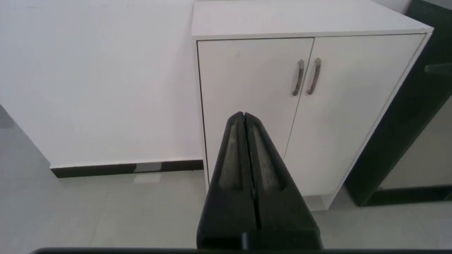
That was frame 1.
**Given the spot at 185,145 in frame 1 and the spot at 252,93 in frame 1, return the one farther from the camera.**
the spot at 185,145 in frame 1

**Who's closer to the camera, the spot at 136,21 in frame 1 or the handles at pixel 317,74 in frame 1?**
the handles at pixel 317,74 in frame 1

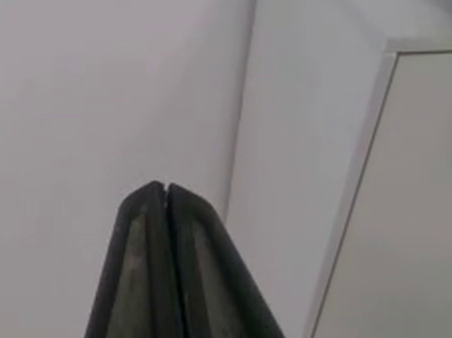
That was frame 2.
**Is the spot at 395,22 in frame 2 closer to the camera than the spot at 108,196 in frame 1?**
yep

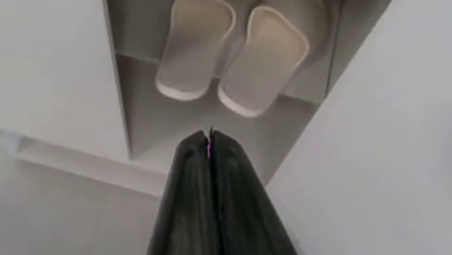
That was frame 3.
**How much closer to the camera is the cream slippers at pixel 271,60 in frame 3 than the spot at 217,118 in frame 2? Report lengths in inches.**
5.5in

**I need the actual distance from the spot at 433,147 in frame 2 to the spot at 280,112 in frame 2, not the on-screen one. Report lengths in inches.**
7.3in

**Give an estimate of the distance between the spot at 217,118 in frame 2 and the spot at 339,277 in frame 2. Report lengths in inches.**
11.7in

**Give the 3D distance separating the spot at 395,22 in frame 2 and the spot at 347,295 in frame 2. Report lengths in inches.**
10.2in

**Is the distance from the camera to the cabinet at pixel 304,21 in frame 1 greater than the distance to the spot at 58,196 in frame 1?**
nope

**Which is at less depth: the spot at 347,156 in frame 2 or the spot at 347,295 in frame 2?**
the spot at 347,156 in frame 2

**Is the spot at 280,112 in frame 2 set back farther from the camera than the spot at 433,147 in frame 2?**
yep

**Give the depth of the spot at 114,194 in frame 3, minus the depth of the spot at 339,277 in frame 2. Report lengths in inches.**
14.9in

